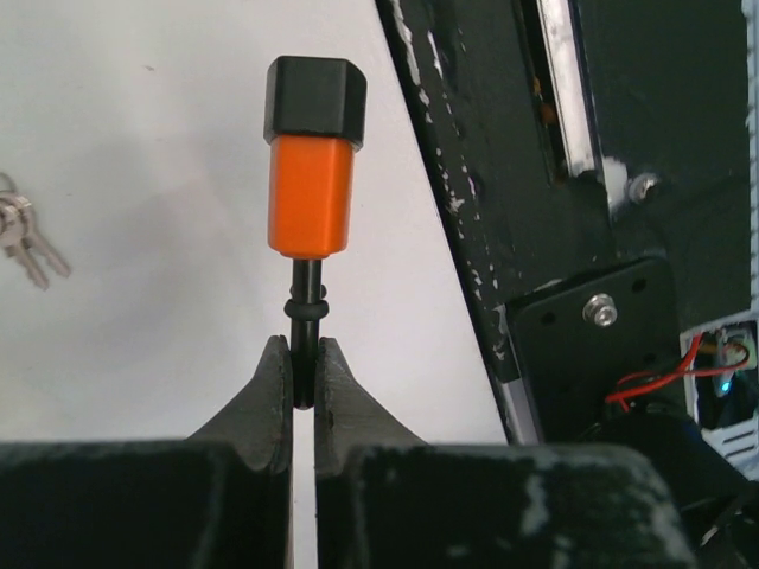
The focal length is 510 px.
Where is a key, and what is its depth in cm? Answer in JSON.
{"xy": [36, 242], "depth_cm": 20.5}
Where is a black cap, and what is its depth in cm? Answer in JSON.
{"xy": [316, 91], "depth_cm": 10.6}
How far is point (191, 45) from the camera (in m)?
0.18
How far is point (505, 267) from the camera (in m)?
0.22
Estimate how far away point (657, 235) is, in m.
0.21
